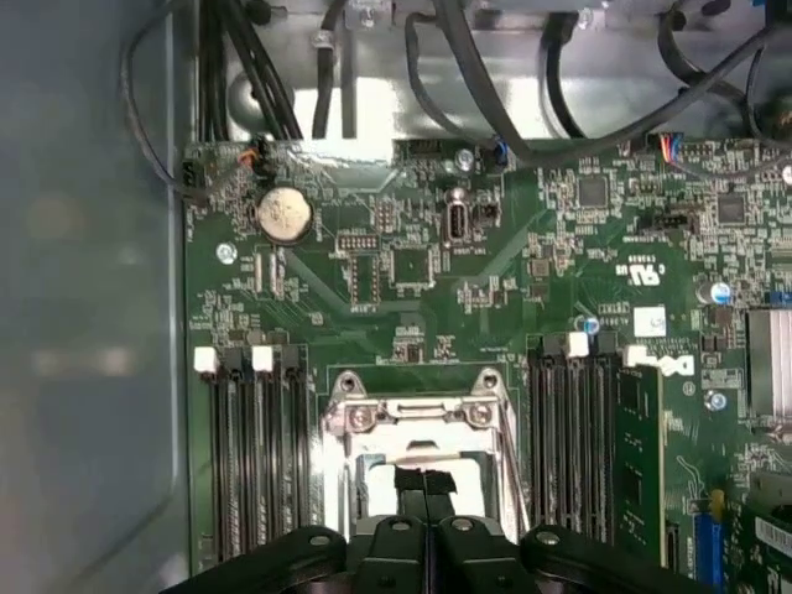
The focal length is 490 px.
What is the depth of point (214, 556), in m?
0.190
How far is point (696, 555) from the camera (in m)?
0.199
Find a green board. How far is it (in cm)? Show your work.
Pixel: (623, 240)
Opposite edges: (188, 348), (745, 363)
Size in the image = √((745 - 188)² + (363 - 348)²) = 557 px
Actual size ≈ 22.6 cm
Distance from the camera = focal length × actual size / size in the image = 490 × 22.6 / 557 = 19.9 cm
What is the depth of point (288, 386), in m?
0.191
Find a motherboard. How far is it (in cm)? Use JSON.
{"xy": [564, 339], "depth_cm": 18.3}
